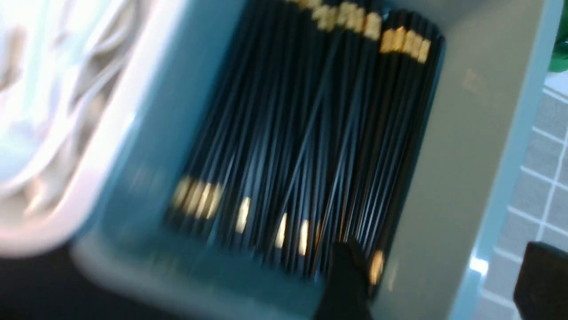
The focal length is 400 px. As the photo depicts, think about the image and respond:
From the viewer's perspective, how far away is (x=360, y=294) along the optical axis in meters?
0.089

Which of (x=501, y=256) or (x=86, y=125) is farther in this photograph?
(x=501, y=256)

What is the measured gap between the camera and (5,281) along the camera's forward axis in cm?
26.3

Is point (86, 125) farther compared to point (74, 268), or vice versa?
point (74, 268)

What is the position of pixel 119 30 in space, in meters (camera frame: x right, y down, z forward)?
(-0.091, -0.072, 0.214)

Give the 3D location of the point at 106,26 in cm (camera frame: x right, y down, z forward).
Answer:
(-9.8, -7.4, 21.2)

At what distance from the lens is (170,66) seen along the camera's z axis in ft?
0.733

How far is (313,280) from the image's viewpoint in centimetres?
29.5

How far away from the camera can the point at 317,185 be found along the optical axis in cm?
30.5

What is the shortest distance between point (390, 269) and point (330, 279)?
0.732 ft

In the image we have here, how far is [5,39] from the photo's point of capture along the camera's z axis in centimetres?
19.8

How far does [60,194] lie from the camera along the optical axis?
0.203 meters

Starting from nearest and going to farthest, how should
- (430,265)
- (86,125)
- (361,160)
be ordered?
(86,125) < (430,265) < (361,160)

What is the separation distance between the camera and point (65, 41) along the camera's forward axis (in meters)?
0.206

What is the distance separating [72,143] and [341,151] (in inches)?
7.09

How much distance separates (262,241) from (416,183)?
5.05 inches

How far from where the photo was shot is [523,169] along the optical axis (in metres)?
0.359

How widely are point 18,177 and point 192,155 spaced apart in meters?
0.113

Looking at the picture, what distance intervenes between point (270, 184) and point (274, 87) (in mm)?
74

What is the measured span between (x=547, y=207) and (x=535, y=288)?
310mm

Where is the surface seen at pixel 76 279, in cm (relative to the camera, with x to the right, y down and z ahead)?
(-14.6, 7.6, 27.4)

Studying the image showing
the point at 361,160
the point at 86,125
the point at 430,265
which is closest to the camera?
the point at 86,125

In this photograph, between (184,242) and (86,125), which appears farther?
(184,242)
